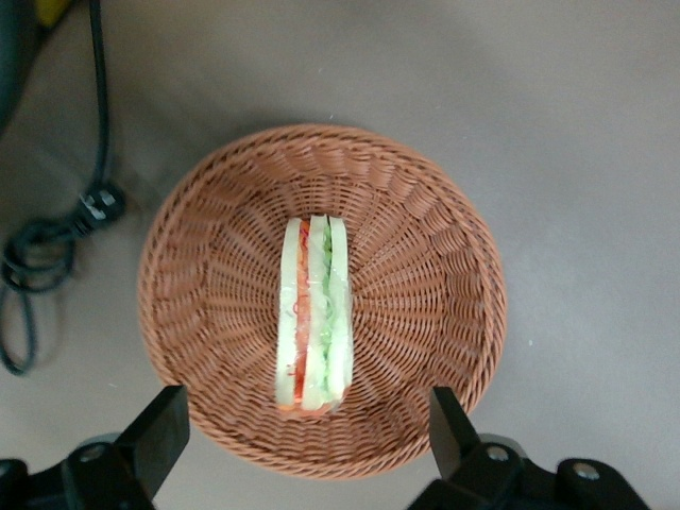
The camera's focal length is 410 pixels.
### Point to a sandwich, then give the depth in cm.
<310, 316>, 28.8 cm

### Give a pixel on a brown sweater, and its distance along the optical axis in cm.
Not in the image.

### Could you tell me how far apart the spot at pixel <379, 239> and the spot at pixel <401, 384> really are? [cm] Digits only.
13.6

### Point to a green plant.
No green plant in this image.

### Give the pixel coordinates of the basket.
<446, 256>

